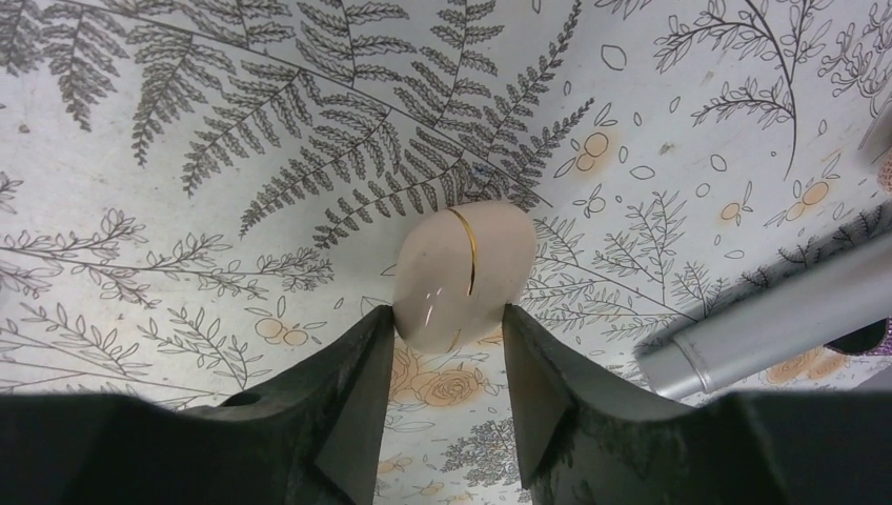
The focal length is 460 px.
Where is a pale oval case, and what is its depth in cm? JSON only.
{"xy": [464, 274], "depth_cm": 12.7}
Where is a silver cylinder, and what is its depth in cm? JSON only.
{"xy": [779, 317], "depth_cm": 20.5}
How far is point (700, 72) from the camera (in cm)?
13.9
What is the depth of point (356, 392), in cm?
8.1
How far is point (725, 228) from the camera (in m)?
0.189
